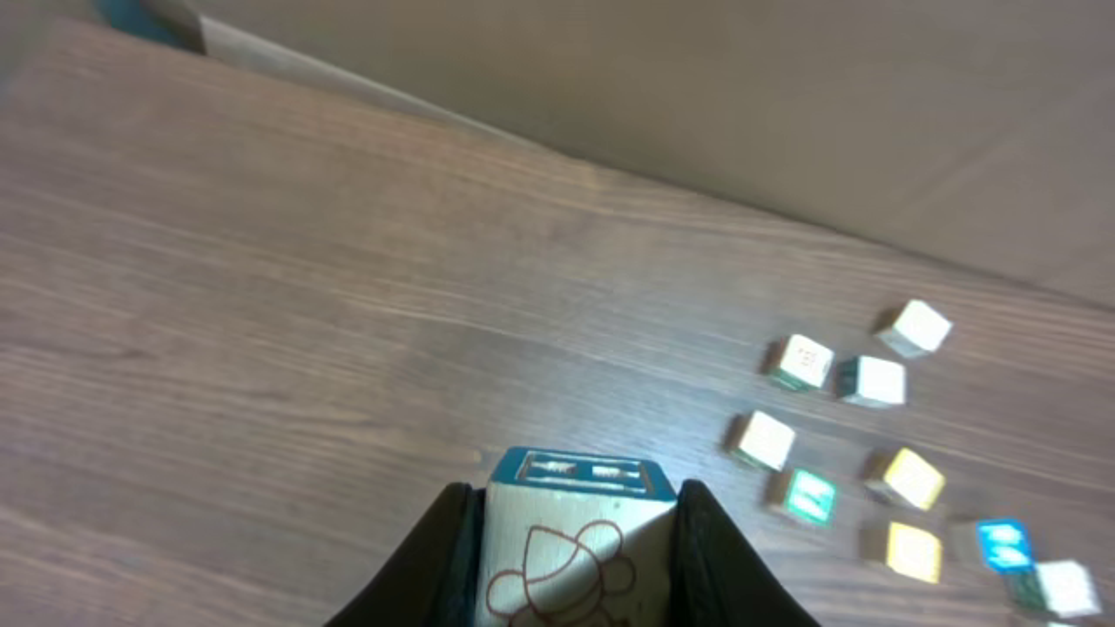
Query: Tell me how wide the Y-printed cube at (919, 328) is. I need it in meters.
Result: 0.040 meters.
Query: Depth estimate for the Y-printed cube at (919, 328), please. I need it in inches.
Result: 16.8 inches.
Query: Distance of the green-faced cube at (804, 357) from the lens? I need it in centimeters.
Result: 41.3 centimeters.
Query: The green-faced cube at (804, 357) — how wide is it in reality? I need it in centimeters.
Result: 3.8 centimeters.
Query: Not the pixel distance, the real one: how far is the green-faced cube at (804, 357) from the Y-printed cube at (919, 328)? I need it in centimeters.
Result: 9.7 centimeters.
